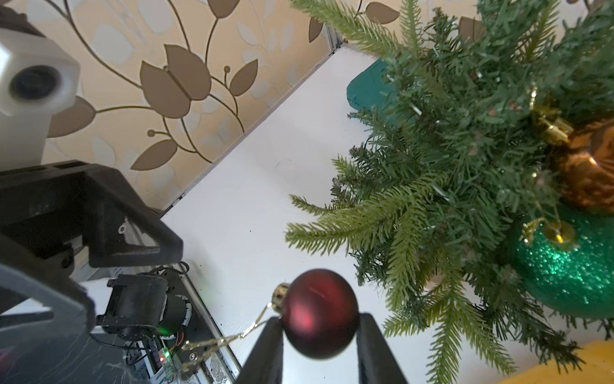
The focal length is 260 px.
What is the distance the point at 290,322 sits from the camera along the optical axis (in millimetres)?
97

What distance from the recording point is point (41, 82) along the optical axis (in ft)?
0.469

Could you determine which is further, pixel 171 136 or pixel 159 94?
pixel 171 136

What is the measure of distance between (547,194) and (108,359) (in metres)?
0.700

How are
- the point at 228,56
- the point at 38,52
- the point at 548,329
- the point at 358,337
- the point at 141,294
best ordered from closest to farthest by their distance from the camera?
the point at 358,337
the point at 38,52
the point at 548,329
the point at 141,294
the point at 228,56

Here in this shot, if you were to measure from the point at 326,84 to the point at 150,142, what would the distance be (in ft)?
1.544

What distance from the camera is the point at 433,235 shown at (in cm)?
17.9

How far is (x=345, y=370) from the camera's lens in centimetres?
40.3

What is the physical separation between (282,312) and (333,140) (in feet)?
1.817

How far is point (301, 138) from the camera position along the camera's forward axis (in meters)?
0.659

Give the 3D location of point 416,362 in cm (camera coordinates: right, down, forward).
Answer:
(15.7, 22.6, 38.0)

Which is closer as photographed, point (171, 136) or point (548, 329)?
point (548, 329)

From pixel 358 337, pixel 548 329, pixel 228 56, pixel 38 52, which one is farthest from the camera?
pixel 228 56

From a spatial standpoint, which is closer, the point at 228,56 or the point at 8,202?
the point at 8,202

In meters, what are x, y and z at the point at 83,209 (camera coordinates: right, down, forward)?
(-0.159, 0.011, 0.193)

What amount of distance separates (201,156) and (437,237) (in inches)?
27.01

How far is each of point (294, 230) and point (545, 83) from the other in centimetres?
13.4

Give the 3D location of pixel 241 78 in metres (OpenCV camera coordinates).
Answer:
(-0.173, -0.283, 0.696)

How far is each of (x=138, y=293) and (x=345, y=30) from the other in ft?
1.456

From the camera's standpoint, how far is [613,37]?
0.119m

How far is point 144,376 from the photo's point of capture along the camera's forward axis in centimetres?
48.5

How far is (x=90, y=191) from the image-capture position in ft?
0.616

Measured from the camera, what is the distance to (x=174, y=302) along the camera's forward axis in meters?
0.486
